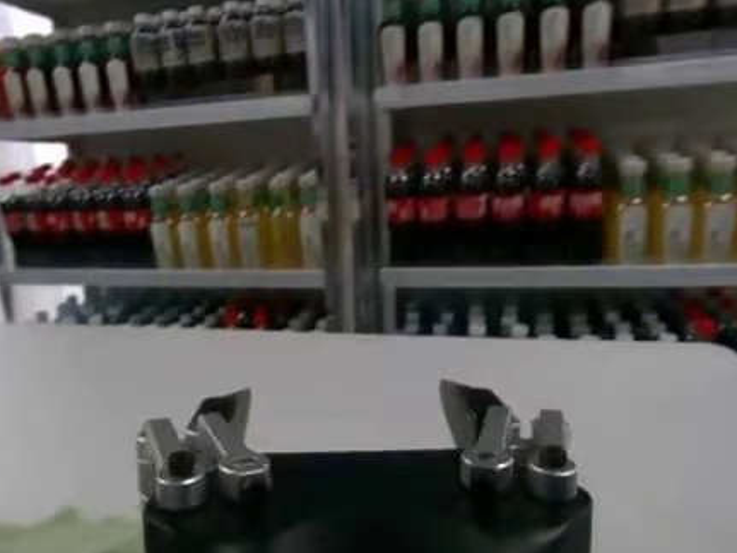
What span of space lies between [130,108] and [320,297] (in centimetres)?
62.5

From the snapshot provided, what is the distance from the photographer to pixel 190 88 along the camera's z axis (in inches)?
48.36

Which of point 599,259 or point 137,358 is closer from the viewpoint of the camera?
point 137,358

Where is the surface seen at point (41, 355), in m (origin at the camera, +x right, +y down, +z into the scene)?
(-0.392, 0.094, 0.654)

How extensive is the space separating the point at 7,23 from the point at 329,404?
2.098 metres

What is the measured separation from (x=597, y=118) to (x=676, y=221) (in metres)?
0.393

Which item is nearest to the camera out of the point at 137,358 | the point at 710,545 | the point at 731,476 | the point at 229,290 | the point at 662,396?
the point at 710,545

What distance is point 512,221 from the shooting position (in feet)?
3.674

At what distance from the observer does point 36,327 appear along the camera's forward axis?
74.6 cm

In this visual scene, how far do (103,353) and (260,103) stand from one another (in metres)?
0.665

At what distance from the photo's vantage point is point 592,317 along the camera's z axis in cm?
124.9

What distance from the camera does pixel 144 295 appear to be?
60.60 inches

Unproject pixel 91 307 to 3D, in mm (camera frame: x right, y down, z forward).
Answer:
(-746, 83, 1479)

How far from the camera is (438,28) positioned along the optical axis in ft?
3.557

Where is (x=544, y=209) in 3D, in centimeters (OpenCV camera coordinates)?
(33.2, -12.6, 109.6)

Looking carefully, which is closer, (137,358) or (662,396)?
(662,396)

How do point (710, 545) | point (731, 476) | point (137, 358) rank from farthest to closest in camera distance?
point (137, 358) → point (731, 476) → point (710, 545)

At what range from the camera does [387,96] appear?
1.098 m

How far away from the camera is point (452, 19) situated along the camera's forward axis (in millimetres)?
1094

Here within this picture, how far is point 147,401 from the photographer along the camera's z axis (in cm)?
53.4

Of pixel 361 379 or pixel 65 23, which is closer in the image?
pixel 361 379

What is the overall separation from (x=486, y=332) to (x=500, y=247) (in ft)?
0.609

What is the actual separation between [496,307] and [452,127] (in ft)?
1.472
